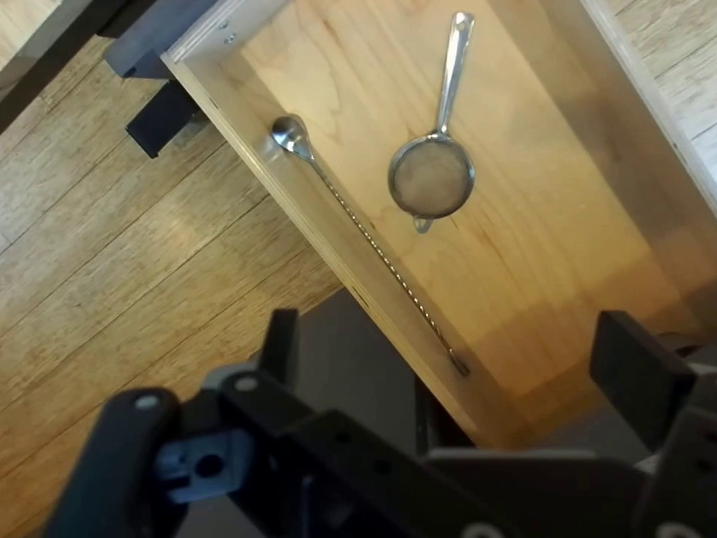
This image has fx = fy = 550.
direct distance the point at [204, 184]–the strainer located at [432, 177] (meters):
0.87
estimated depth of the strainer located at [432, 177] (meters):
0.50
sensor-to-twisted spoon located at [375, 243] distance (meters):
0.52
